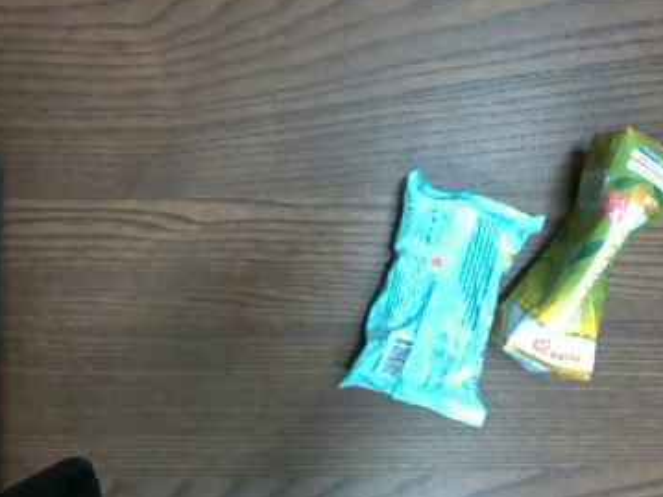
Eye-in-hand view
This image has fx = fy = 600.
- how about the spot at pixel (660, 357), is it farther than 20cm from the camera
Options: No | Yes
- Yes
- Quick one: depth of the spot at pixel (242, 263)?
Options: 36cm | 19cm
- 36cm
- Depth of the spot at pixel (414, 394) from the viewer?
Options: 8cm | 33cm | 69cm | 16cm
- 33cm
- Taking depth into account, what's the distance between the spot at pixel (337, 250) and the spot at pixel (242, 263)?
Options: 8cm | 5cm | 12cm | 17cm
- 5cm
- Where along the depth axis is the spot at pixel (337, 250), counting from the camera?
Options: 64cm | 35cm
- 35cm
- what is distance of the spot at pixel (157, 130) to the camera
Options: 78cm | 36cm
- 36cm
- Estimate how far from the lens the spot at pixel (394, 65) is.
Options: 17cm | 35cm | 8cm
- 35cm
